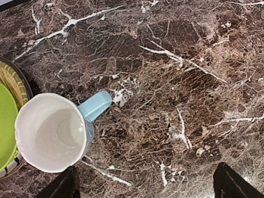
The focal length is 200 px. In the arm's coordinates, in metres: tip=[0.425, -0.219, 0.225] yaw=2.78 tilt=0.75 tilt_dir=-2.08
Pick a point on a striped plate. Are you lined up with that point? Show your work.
Striped plate: pixel (4, 72)
Where the gripper would land if lowered vertically: (128, 149)
Offset right in the image ≈ -0.200 m
Offset up in the image ≈ 0.105 m
Image right, in the arm's axes = (cos(yaw), sin(yaw)) = (cos(2.78), sin(2.78)) = (-0.935, 0.354)
Image up, in the arm's axes = (-sin(yaw), cos(yaw)) = (-0.354, -0.935)
Move = offset right × image right + offset up × image up = -0.200 × (-0.935, 0.354) + 0.105 × (-0.354, -0.935) = (0.150, -0.169) m
Goal = tip + move = (0.425, -0.219) + (0.150, -0.169) = (0.575, -0.388) m
Length of the move = √(0.150² + (-0.169)²) = 0.226 m
Lined up (within 0.02 m)? 0.226 ≥ 0.02, so no
